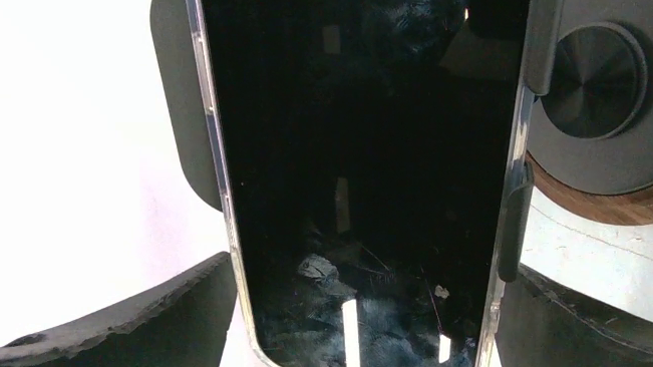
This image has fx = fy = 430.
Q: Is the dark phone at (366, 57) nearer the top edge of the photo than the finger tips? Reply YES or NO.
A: YES
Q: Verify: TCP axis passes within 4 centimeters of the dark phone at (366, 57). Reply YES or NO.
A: NO
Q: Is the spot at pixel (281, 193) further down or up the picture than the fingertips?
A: up
